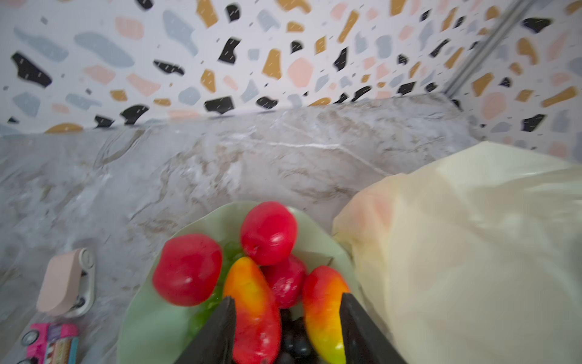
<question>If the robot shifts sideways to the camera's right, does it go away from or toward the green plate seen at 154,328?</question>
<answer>away from</answer>
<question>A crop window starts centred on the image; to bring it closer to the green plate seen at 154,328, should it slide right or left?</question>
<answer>left</answer>
